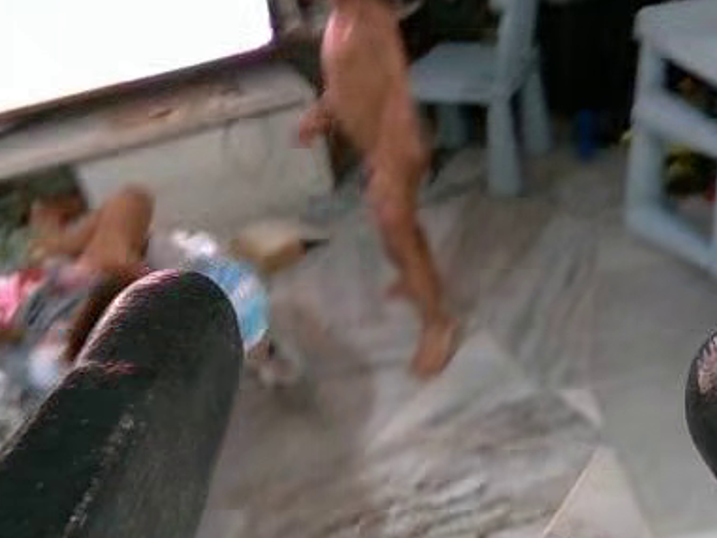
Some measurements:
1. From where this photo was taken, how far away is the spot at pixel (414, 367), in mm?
1298 millimeters
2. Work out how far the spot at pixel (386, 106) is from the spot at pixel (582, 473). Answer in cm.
60.8 centimeters
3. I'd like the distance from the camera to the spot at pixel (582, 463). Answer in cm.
107.8 centimeters
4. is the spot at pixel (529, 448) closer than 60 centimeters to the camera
no
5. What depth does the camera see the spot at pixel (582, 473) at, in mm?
1065 millimeters
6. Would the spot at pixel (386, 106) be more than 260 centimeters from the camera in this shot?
no
